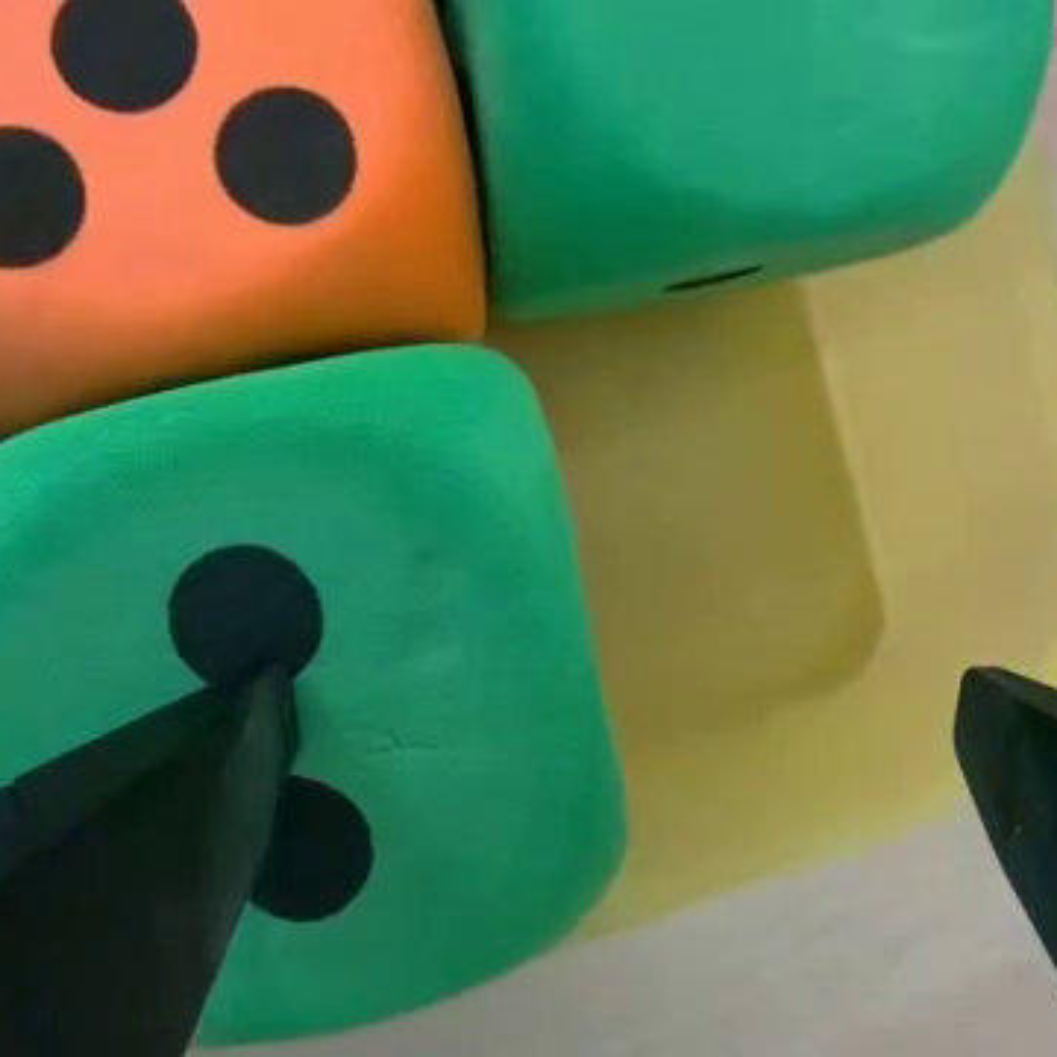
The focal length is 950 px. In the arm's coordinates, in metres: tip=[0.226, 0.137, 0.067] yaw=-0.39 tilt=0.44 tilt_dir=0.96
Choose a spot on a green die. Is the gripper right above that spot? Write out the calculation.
Green die: at (729, 142)
Going straight down, the gripper lands at: (626, 701)
Gap right in the image ≈ 0.012 m
Gap up in the image ≈ 0.065 m
Image right, in the arm's axes = (cos(yaw), sin(yaw)) = (cos(-0.39), sin(-0.39)) = (0.925, -0.380)
Image up, in the arm's axes = (-sin(yaw), cos(yaw)) = (0.380, 0.925)
Move = gap right × image right + gap up × image up = 0.012 × (0.925, -0.380) + 0.065 × (0.380, 0.925) = (0.036, 0.056) m
Goal = tip + move = (0.226, 0.137) + (0.036, 0.056) = (0.262, 0.193) m
Distance to move = √(0.036² + 0.056²) = 0.067 m
Lined up (within 0.02 m)? 0.067 ≥ 0.02, so no
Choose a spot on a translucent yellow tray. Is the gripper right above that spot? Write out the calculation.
Translucent yellow tray: at (835, 450)
Going straight down, the gripper lands at: (626, 701)
Gap right in the image ≈ 0.061 m
Gap up in the image ≈ 0.044 m
Image right, in the arm's axes = (cos(yaw), sin(yaw)) = (cos(-0.39), sin(-0.39)) = (0.925, -0.380)
Image up, in the arm's axes = (-sin(yaw), cos(yaw)) = (0.380, 0.925)
Move = gap right × image right + gap up × image up = 0.061 × (0.925, -0.380) + 0.044 × (0.380, 0.925) = (0.073, 0.018) m
Goal = tip + move = (0.226, 0.137) + (0.073, 0.018) = (0.299, 0.155) m
Distance to move = √(0.073² + 0.018²) = 0.075 m
Lined up (within 0.02 m)? 0.075 ≥ 0.02, so no
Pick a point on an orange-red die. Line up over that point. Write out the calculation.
Orange-red die: at (142, 186)
Going straight down, the gripper lands at: (626, 701)
Gap right in the image ≈ -0.054 m
Gap up in the image ≈ 0.058 m
Image right, in the arm's axes = (cos(yaw), sin(yaw)) = (cos(-0.39), sin(-0.39)) = (0.925, -0.380)
Image up, in the arm's axes = (-sin(yaw), cos(yaw)) = (0.380, 0.925)
Move = gap right × image right + gap up × image up = -0.054 × (0.925, -0.380) + 0.058 × (0.380, 0.925) = (-0.028, 0.074) m
Goal = tip + move = (0.226, 0.137) + (-0.028, 0.074) = (0.198, 0.211) m
Distance to move = √((-0.028)² + 0.074²) = 0.079 m
Lined up before the move (within 0.02 m)? 0.079 ≥ 0.02, so no
